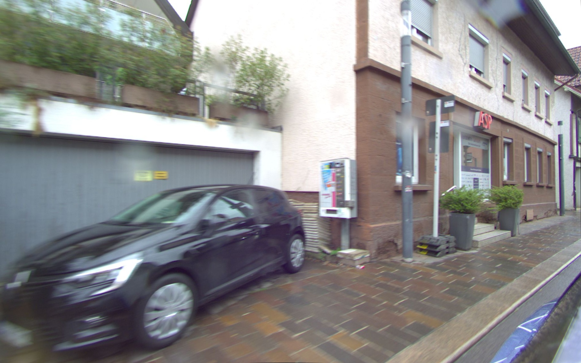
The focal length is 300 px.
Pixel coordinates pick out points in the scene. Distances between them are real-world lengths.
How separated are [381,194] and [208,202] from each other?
11.6 feet

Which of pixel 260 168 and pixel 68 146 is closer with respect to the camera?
pixel 68 146

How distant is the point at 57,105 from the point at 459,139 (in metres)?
8.55

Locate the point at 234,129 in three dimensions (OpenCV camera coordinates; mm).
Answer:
(-1160, -1044, 6639)

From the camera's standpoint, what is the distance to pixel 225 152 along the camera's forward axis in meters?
6.78

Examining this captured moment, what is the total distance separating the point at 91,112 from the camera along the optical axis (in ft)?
16.3

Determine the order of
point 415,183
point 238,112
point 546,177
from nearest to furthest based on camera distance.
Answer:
point 415,183, point 238,112, point 546,177

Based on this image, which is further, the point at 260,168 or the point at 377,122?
the point at 260,168

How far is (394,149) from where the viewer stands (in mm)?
5927

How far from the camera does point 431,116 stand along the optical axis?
6881mm

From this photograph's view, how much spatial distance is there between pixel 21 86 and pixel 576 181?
979 inches

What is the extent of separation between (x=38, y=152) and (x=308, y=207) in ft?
15.3

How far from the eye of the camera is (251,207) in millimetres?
4165

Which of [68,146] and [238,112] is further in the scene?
[238,112]

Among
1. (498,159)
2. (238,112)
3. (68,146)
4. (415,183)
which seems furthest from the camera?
(498,159)

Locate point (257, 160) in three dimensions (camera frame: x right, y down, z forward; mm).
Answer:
(-681, -413, 7154)

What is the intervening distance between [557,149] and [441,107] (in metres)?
13.4

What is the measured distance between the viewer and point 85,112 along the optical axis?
4.92 metres

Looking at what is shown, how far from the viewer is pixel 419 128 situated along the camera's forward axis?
687cm

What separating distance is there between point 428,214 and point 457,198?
66 cm

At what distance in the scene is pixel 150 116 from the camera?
18.2 ft

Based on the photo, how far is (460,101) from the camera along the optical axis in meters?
7.76

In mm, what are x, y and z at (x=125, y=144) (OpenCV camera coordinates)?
(-2956, -586, 5504)
